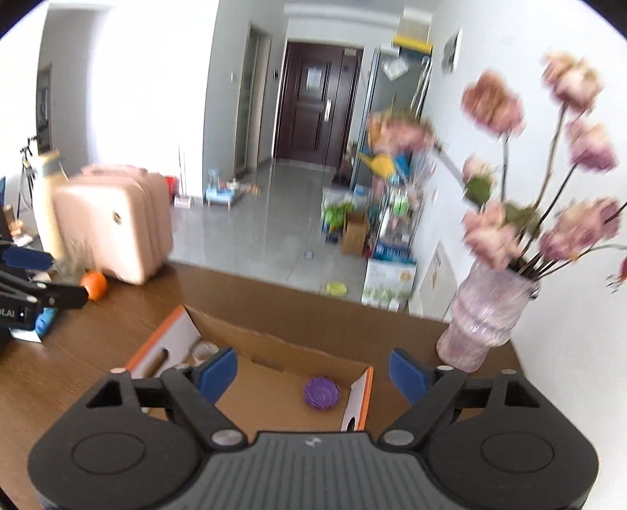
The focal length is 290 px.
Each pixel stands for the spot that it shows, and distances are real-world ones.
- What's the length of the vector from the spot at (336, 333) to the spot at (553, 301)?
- ~0.49 m
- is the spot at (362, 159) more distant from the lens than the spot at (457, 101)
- Yes
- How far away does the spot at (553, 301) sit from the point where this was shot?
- ~0.48 m
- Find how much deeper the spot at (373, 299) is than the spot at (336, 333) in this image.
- ~1.20 m
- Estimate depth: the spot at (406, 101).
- ~2.28 m
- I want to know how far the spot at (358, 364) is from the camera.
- ~0.42 m
